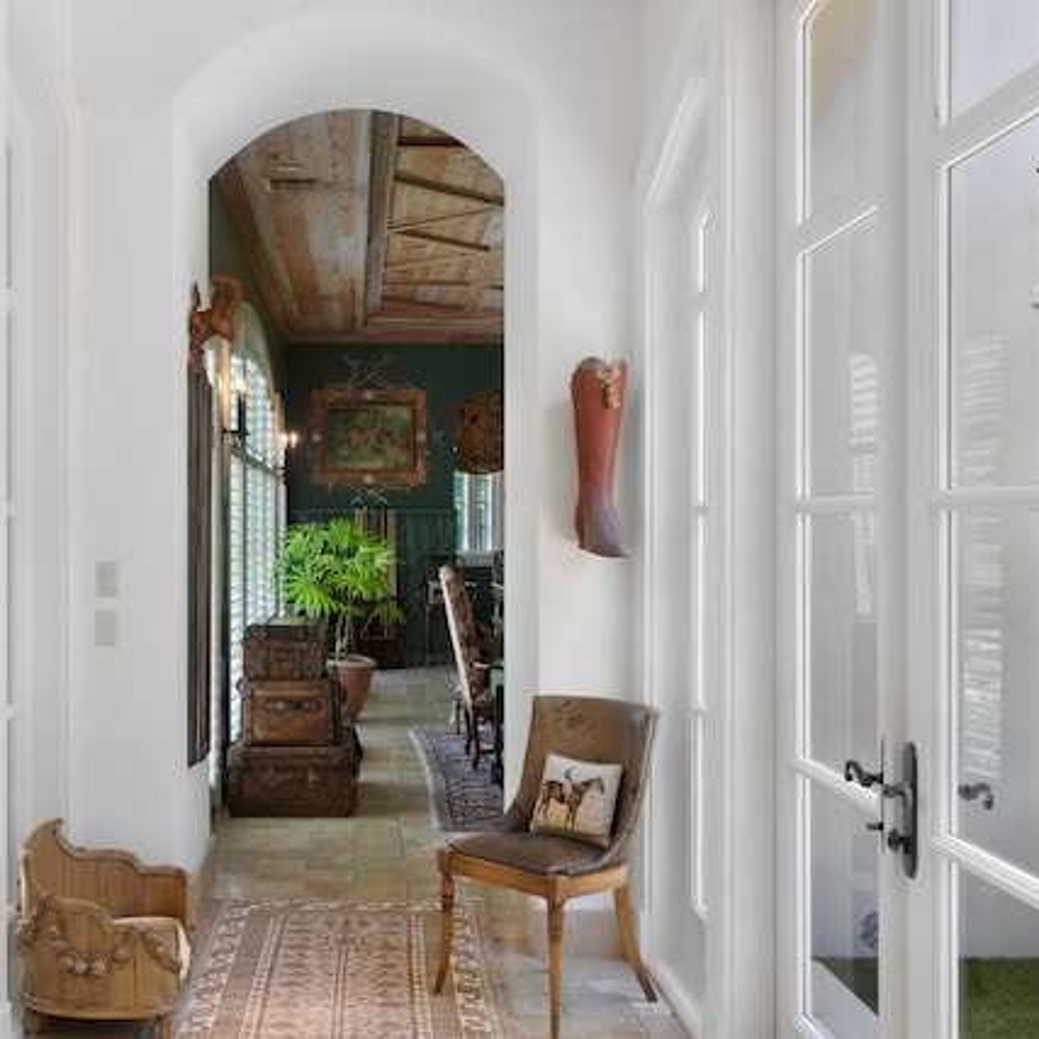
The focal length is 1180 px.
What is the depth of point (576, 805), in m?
3.42
